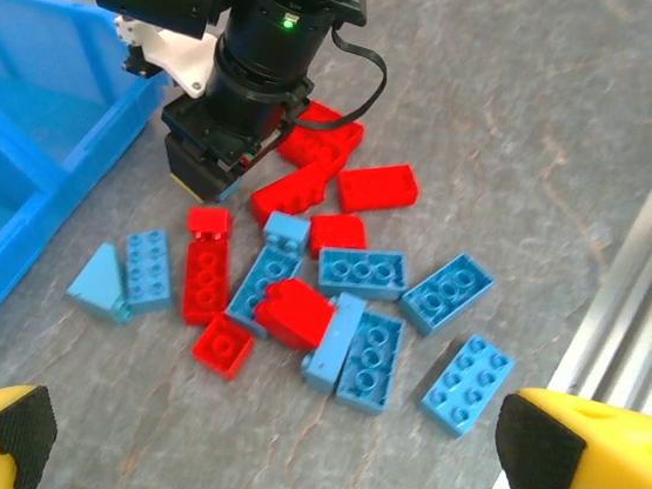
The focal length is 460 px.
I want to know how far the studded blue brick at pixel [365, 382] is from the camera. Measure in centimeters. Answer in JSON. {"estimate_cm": 31.2}
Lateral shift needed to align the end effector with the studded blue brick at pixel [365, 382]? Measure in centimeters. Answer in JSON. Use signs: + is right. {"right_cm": 6.1}
